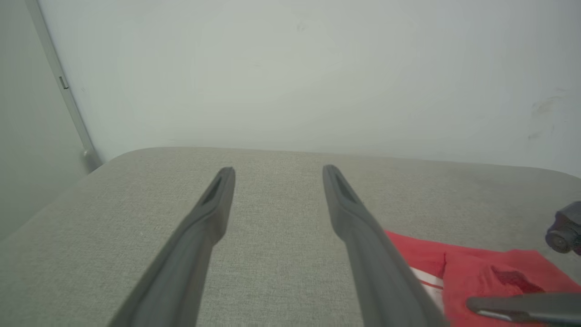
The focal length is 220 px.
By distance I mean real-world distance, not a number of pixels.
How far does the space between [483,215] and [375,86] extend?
1.298ft

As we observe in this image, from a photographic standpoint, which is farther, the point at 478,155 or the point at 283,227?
the point at 478,155

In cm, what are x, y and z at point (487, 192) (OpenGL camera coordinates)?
(35.4, -6.6, -38.3)

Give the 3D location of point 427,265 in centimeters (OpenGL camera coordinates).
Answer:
(16.2, -12.8, -25.3)

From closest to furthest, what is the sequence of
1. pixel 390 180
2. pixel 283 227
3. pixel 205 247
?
pixel 205 247
pixel 283 227
pixel 390 180

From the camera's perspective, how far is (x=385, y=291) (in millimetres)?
55

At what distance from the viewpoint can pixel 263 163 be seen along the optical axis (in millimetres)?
448

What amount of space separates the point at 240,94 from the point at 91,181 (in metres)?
0.387

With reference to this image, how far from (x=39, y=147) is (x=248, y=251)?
0.688 m

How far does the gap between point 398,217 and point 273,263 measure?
7.44 inches

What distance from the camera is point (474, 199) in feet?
1.189

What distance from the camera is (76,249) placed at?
0.834 feet

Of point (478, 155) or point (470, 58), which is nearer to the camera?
point (470, 58)

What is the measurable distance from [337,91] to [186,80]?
41.4cm

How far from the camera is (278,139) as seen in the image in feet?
2.232

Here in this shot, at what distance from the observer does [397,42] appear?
0.550 m

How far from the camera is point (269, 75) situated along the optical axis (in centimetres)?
59.3

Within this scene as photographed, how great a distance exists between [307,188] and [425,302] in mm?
318

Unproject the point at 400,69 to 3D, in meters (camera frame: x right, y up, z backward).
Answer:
(0.293, 0.227, -0.580)

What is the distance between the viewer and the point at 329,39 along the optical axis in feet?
1.807

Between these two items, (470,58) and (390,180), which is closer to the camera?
(390,180)

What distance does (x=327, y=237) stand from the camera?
281 millimetres

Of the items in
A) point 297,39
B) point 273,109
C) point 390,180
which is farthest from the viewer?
point 273,109
